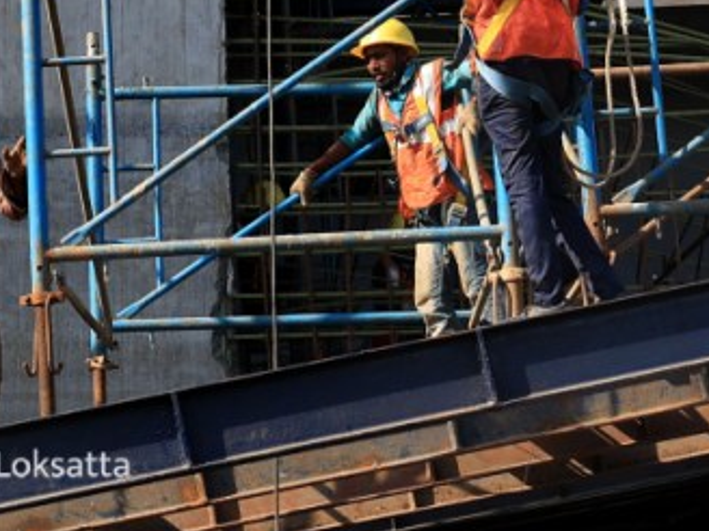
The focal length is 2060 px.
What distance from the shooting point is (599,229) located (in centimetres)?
943

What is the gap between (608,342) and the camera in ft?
26.1

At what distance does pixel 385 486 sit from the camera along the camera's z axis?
9.17 meters

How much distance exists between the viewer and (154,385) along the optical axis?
49.1ft

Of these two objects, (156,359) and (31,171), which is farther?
(156,359)

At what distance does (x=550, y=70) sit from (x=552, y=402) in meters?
1.44

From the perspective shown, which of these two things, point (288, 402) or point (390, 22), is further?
point (390, 22)

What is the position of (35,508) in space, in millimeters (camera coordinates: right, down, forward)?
(-1261, 962, 8080)

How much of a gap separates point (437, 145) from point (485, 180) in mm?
557

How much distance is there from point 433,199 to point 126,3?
5401 millimetres

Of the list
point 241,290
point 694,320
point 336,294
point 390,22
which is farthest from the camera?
point 241,290

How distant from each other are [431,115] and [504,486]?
1.98 meters

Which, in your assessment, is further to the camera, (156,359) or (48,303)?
(156,359)

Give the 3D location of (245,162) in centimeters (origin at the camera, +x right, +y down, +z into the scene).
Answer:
(-90, -85, 1702)

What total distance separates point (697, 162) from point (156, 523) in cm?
1265

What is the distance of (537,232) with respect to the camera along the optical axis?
27.4 ft

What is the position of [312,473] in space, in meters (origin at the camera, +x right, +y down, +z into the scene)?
(-0.17, 0.83, 8.22)

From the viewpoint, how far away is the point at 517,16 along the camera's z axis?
850 cm

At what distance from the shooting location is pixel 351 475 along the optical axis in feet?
27.6

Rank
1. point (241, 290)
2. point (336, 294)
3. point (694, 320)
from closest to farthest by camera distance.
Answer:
point (694, 320)
point (336, 294)
point (241, 290)

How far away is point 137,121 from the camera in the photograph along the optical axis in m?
16.1

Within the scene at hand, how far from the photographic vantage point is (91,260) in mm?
8926

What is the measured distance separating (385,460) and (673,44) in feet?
37.9
